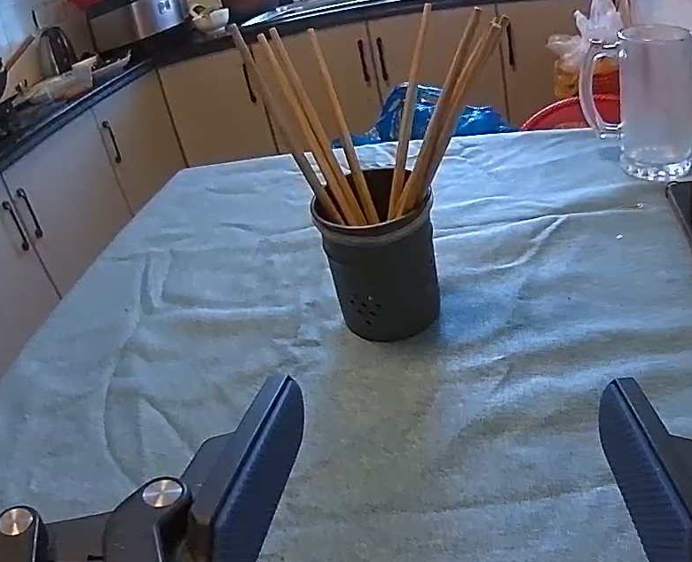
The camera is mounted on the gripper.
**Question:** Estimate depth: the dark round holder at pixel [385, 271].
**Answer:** I'd estimate 0.35 m.

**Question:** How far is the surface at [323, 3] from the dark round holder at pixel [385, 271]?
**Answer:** Around 1.66 m.

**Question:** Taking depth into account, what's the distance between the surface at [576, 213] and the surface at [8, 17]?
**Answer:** About 1.99 m.

